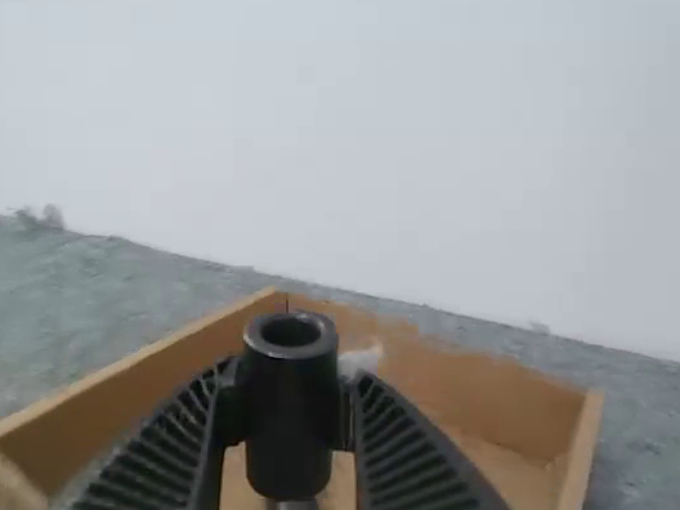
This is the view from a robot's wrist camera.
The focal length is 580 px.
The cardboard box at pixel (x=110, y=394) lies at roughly 8.2 inches from the camera.
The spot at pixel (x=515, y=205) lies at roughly 13.6 inches from the camera.
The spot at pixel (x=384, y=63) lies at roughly 13.4 inches from the camera.
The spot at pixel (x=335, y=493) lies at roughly 8.6 inches from the camera.
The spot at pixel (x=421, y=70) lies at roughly 13.2 inches from the camera.
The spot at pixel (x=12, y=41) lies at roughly 16.3 inches from the camera.
